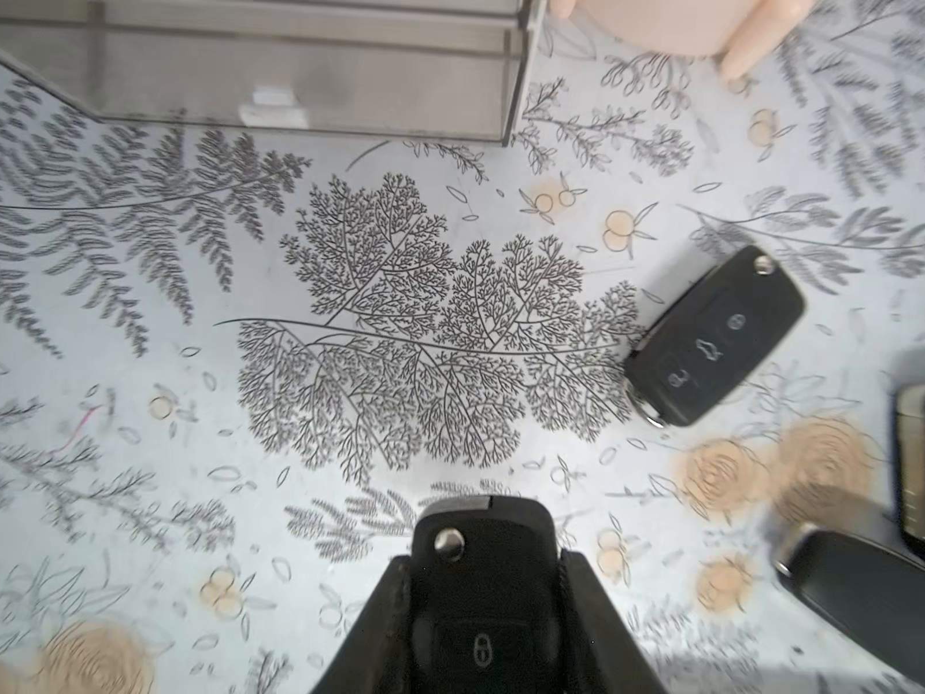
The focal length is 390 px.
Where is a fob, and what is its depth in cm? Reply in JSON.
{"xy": [735, 314], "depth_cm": 13.6}
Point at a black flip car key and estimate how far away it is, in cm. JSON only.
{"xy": [484, 569], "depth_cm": 7.9}
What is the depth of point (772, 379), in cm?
15.4
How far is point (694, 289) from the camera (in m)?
0.14
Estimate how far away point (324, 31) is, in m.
0.10
